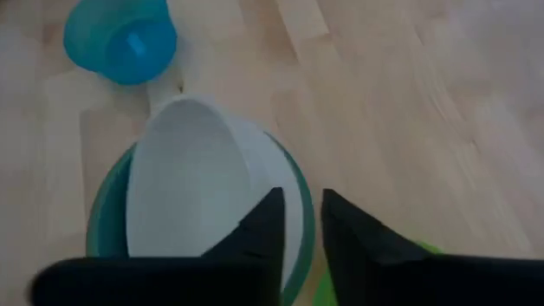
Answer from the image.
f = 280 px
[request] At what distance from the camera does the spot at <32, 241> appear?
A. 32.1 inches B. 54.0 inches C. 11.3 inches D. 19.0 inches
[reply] C
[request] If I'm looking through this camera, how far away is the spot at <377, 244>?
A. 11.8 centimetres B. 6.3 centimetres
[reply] B
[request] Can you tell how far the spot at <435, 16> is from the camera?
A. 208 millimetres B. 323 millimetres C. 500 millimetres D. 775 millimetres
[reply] B
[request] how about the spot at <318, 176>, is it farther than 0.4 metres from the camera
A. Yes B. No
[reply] B
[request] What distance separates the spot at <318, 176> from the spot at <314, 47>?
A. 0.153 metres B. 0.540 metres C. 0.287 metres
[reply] A
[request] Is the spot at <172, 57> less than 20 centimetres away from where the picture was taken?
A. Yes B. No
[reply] B
